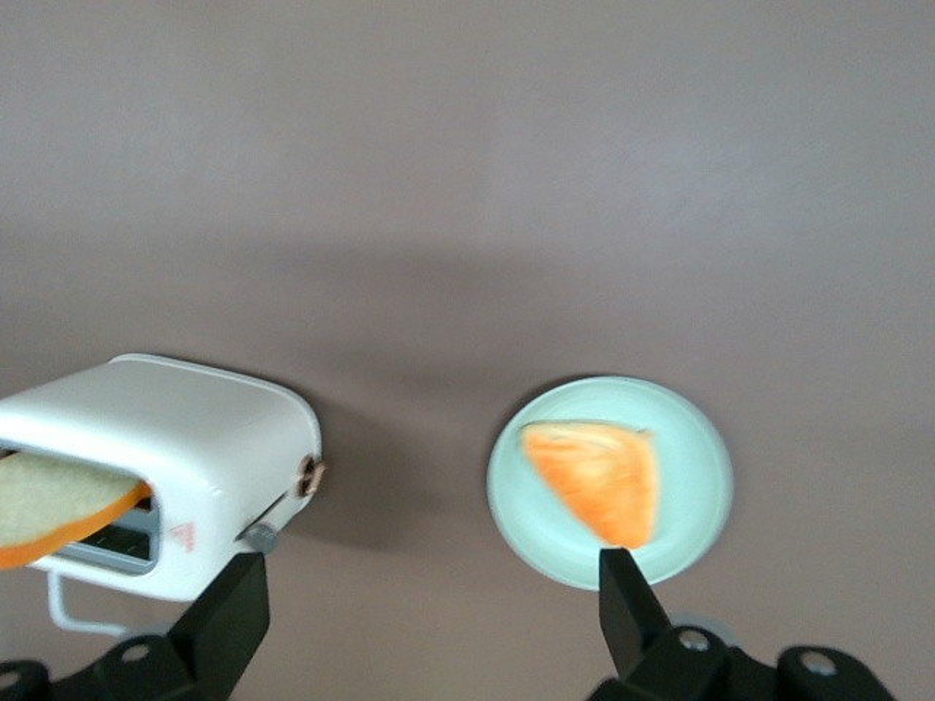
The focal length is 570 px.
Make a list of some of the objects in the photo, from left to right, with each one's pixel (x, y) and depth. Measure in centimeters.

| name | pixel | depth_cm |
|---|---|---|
| toasted bread slice | [47, 504] | 37.0 |
| white toaster | [225, 459] | 40.6 |
| toasted bread slice | [605, 475] | 46.1 |
| light green plate | [694, 470] | 48.0 |

